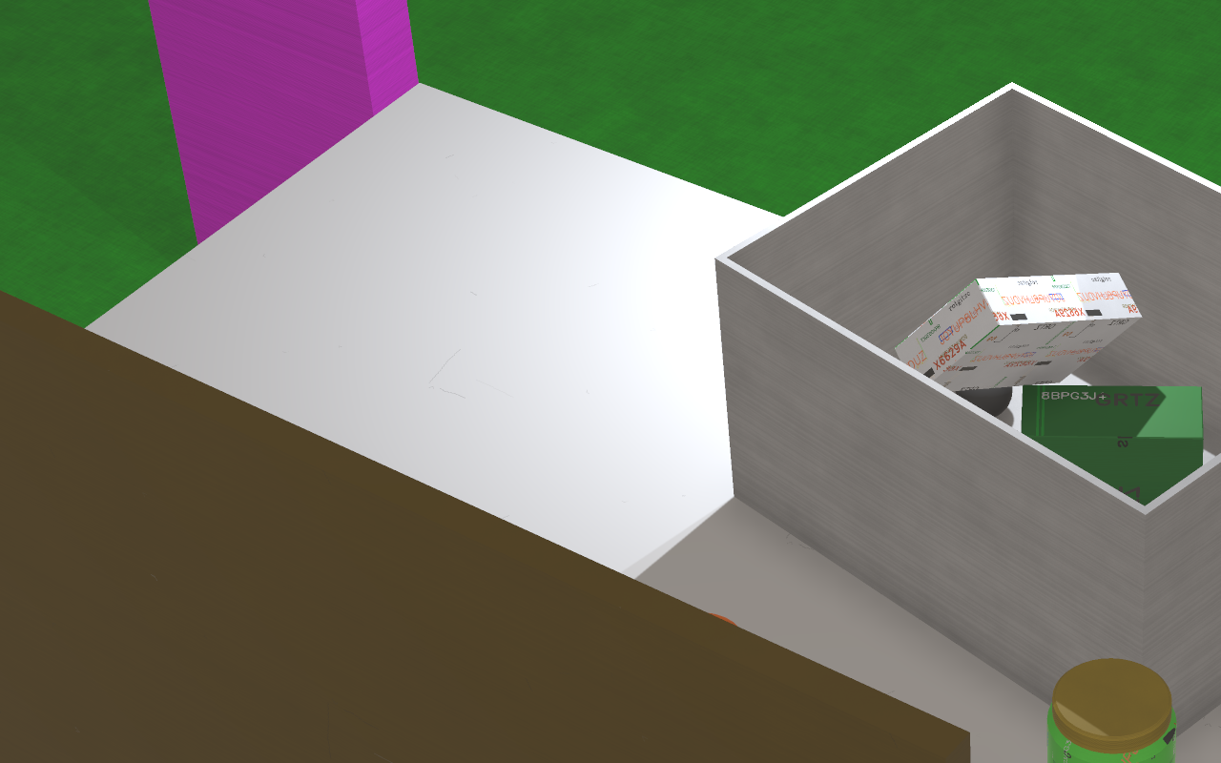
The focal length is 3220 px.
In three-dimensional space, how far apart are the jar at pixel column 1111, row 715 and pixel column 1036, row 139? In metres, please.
0.57
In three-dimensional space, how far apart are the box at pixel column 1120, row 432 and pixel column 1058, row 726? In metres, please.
0.36
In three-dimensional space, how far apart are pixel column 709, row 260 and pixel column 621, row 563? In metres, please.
0.37
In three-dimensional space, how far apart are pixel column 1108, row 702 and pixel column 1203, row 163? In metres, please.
2.02
